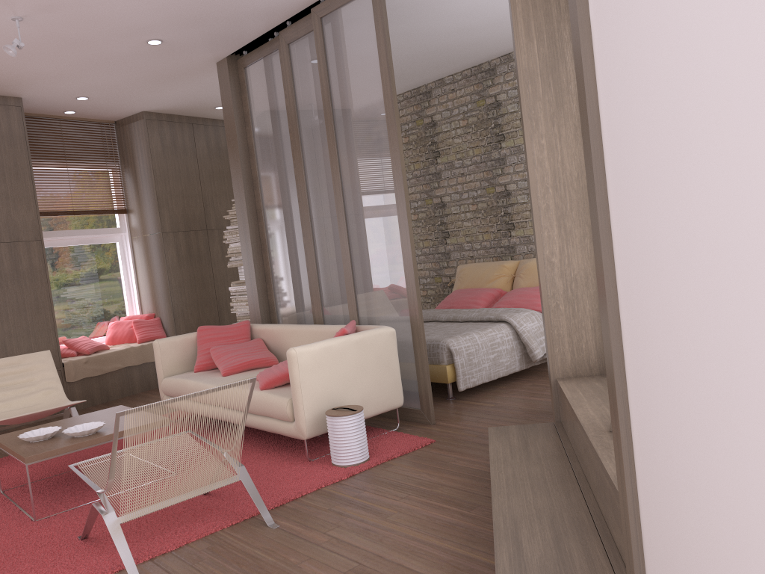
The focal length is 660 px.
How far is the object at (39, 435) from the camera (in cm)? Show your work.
Endpoints: (18, 437), (61, 429)
Real span ≈ 27.2 cm
Apparent span = √((61 − 18)² + (437 − 429)²) = 44 px
Distance from the camera = focal length × real span / apparent span = 660 × 27.2 / 44 = 408.0 cm
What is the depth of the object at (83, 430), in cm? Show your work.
Endpoints: (63, 432), (104, 422)
Real span ≈ 26.4 cm
Apparent span = √((104 − 63)² + (432 − 422)²) = 42 px
Distance from the camera = focal length × real span / apparent span = 660 × 26.4 / 42 = 414.9 cm
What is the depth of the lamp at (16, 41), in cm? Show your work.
Endpoints: (21, 17), (10, 55)
Real span ≈ 28.5 cm
Apparent span = √((21 − 10)² + (55 − 17)²) = 40 px
Distance from the camera = focal length × real span / apparent span = 660 × 28.5 / 40 = 470.2 cm
